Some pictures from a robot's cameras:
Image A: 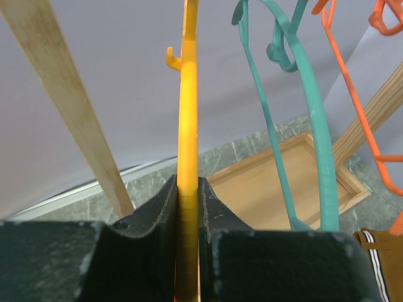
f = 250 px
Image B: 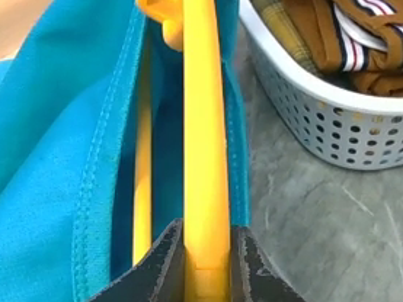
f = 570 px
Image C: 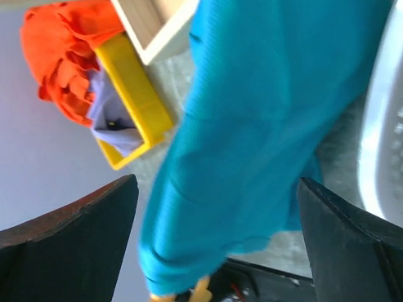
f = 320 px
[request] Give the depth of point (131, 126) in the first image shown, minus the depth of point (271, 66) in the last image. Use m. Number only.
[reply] 0.426
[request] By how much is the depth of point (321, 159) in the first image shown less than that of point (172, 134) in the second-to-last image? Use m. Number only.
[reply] 0.058
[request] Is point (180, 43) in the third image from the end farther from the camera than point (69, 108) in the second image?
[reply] Yes.
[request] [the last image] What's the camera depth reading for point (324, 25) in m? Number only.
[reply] 0.163
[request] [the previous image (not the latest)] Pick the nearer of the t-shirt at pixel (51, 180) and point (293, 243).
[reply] t-shirt at pixel (51, 180)
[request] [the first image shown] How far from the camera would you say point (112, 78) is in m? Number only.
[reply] 0.456
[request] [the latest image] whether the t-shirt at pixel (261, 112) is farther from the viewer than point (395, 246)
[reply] Yes.
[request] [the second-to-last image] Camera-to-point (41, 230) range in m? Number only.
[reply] 0.234
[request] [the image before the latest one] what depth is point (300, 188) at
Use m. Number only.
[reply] 0.386
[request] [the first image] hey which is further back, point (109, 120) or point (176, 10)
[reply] point (109, 120)
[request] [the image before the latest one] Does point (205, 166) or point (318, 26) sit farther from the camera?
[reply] point (318, 26)
